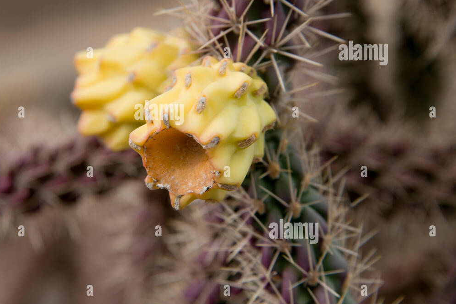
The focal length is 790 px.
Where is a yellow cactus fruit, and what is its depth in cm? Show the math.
Position in the image: (204, 131)
Endpoints: (162, 187), (250, 67)
Apparent size = sqrt((250 - 162)^2 + (187 - 67)^2) = 149 px
Actual size ≈ 3.2 cm
Depth = focal length * actual size / apparent size = 790 * 3.2 / 149 = 17.0 cm
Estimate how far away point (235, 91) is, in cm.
17.0
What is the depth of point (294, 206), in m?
0.19
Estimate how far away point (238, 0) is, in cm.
18.8
